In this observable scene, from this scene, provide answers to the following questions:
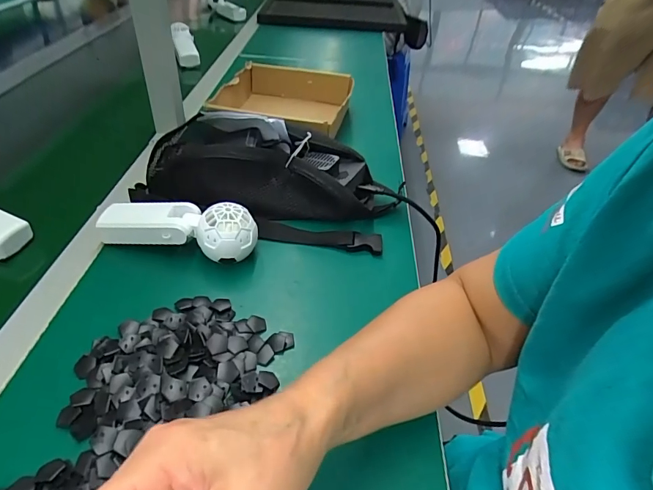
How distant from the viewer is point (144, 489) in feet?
0.52

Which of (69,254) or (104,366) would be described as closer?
(104,366)

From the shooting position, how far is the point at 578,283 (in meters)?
0.23

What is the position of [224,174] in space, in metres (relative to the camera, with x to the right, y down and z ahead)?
(-0.121, -0.083, 0.469)

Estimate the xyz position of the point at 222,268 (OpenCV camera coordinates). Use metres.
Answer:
(-0.111, 0.025, 0.424)

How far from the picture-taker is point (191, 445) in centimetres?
16.9

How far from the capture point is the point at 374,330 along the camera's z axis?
0.925 feet

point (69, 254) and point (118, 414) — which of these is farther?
point (69, 254)

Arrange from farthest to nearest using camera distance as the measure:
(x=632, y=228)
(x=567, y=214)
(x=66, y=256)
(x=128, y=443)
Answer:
(x=66, y=256), (x=128, y=443), (x=567, y=214), (x=632, y=228)

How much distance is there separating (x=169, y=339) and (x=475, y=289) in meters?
0.25

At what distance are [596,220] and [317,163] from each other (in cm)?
31.4

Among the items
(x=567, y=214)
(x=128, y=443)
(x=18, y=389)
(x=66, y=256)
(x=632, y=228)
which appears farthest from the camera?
(x=66, y=256)

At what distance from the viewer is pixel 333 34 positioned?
1149 mm

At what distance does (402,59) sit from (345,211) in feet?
6.42

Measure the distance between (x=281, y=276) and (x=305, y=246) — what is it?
51 mm

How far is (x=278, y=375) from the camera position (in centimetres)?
34.2

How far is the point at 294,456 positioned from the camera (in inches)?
7.18

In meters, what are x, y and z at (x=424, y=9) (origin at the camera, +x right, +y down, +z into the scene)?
(0.504, -1.234, 2.199)

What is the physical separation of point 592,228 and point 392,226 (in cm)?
28.7

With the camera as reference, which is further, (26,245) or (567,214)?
(26,245)

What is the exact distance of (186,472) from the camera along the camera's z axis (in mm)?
163

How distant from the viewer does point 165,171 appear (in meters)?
0.47

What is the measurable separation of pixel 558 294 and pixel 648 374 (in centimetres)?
6.3
